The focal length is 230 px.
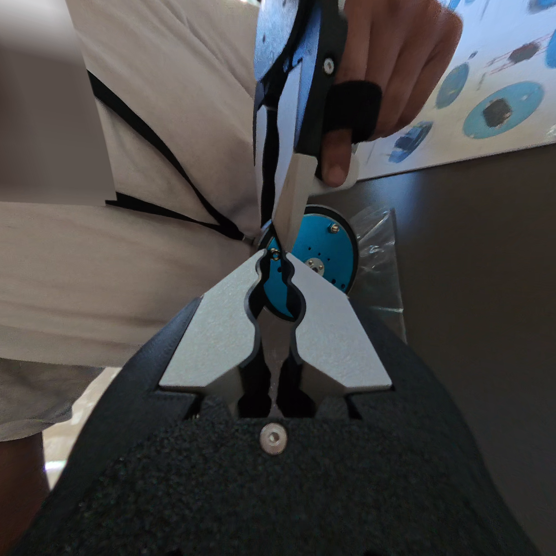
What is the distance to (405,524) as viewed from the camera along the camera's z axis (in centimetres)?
3.9

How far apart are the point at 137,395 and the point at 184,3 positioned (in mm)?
387

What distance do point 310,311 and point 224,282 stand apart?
0.136 feet

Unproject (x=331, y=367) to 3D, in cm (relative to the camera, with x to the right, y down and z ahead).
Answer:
(1.6, 2.6, 6.8)

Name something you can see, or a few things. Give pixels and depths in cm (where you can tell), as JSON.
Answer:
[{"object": "small metal nut", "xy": [274, 255]}, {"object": "printed sheet", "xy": [481, 90], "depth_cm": 17.6}, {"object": "disc", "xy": [325, 249], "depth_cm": 17.8}]

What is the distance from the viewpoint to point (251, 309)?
97 mm

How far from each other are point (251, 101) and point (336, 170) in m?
0.240

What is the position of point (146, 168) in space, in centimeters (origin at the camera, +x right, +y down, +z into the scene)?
(-13.9, -11.6, 24.6)

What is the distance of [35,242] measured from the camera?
0.694ft

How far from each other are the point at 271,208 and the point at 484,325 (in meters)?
0.149

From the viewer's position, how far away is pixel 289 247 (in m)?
0.160

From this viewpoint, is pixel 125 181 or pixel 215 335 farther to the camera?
pixel 125 181

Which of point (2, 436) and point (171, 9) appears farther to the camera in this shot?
point (171, 9)

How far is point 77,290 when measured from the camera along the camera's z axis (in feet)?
0.767

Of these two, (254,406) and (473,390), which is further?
(254,406)

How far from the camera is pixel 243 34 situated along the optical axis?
0.935ft

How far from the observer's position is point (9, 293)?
20.8cm

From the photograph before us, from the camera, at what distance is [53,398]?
259 millimetres
